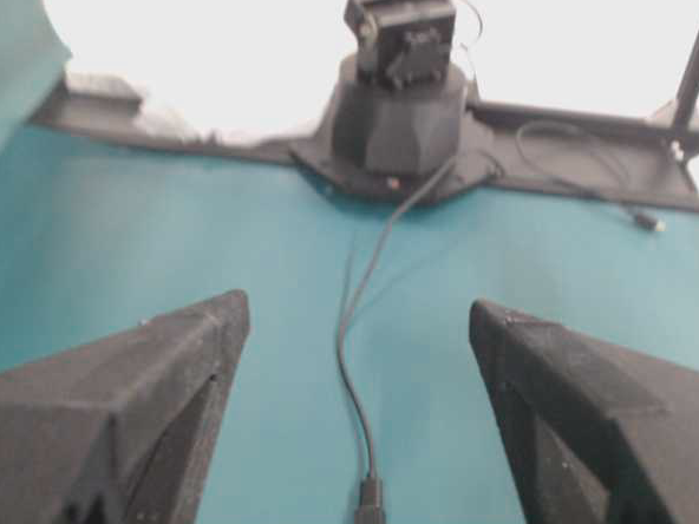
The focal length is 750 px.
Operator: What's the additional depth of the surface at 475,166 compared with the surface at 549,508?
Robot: Around 52.0cm
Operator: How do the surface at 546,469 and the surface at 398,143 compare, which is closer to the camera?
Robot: The surface at 546,469
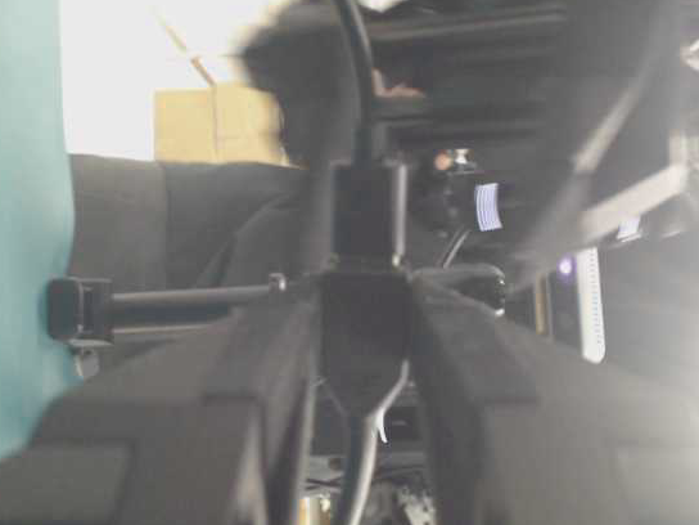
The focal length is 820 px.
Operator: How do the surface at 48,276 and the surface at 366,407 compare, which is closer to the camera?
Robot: The surface at 366,407
